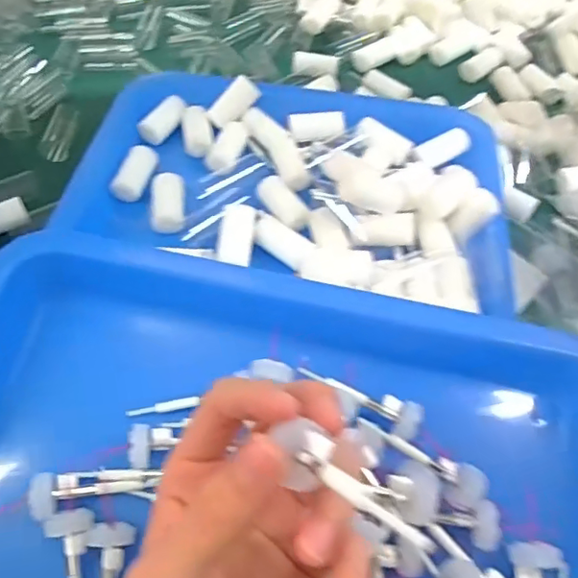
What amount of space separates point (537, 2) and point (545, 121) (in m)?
0.177

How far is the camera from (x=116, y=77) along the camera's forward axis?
1.650 ft

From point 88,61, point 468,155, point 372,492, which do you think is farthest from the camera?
point 88,61

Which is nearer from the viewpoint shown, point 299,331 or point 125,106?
point 299,331

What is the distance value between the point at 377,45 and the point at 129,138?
10.58 inches

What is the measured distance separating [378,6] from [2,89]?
0.361 meters

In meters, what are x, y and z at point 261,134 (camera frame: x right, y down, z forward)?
(-0.021, -0.117, 0.428)

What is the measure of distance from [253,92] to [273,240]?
5.51 inches

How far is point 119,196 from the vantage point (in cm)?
39.0

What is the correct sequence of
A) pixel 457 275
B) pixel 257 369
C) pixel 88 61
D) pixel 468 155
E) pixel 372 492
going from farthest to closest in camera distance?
1. pixel 88 61
2. pixel 468 155
3. pixel 457 275
4. pixel 257 369
5. pixel 372 492

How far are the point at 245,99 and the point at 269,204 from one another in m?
0.100

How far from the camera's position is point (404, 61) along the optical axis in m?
0.546

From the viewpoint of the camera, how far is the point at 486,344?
11.40 inches

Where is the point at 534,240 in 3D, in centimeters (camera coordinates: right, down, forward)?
(17.5, -3.5, 40.4)

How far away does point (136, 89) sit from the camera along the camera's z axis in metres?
0.436

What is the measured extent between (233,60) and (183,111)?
115 mm

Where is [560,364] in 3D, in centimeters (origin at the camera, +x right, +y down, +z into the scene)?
(13.3, 3.7, 27.9)

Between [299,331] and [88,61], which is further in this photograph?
[88,61]

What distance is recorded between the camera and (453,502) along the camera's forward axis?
10.44 inches

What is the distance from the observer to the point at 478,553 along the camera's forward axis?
10.08 inches

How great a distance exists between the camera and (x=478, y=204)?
1.185ft

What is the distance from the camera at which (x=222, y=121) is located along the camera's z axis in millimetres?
429

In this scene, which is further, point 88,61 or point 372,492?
point 88,61
